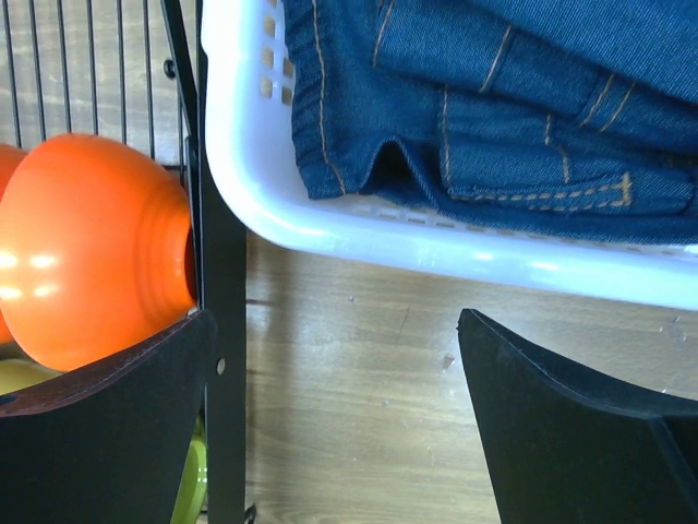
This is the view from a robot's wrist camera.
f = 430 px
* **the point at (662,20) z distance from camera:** 10cm
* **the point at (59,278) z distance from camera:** 16cm
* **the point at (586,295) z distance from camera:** 13cm
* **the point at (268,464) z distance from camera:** 28cm
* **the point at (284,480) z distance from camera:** 28cm
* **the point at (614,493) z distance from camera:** 6cm
